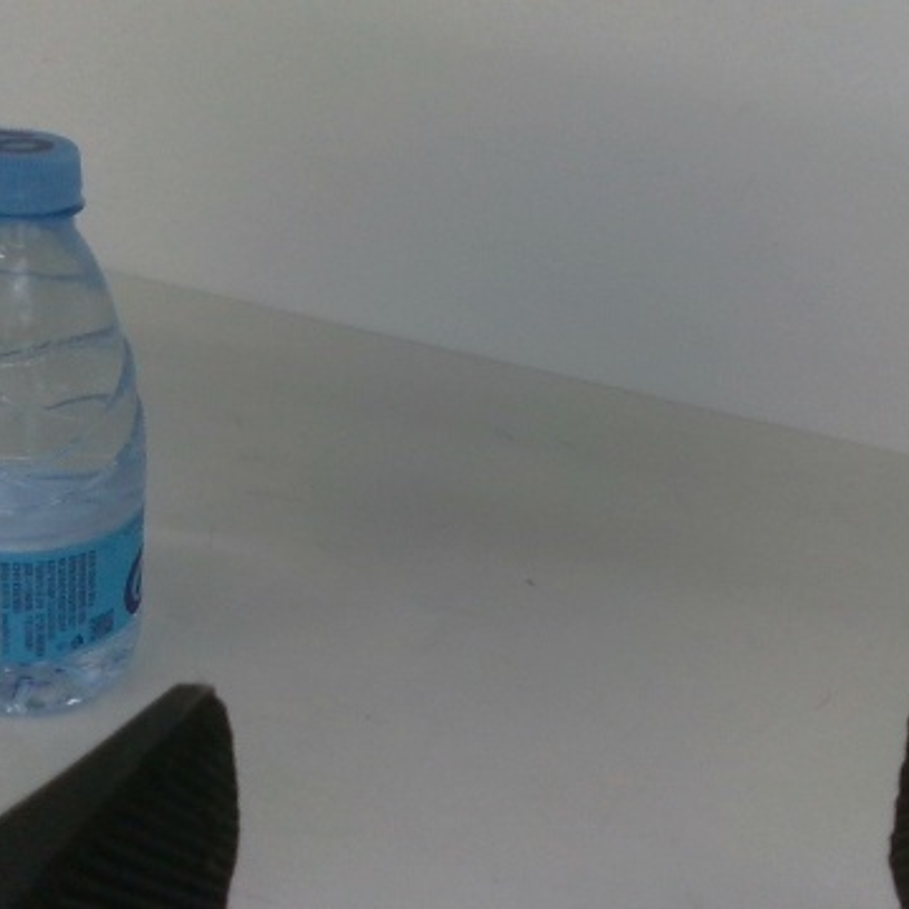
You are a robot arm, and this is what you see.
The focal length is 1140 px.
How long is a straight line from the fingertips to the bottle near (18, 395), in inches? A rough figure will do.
9 inches
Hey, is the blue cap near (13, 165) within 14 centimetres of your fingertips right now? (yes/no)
no
